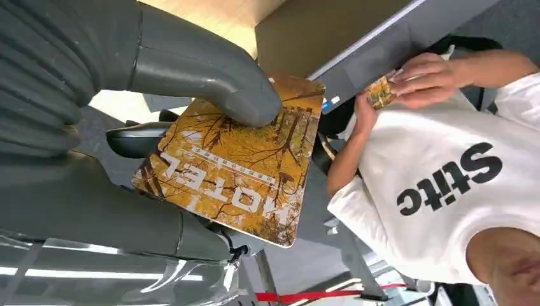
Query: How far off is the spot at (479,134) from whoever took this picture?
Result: 0.465 m
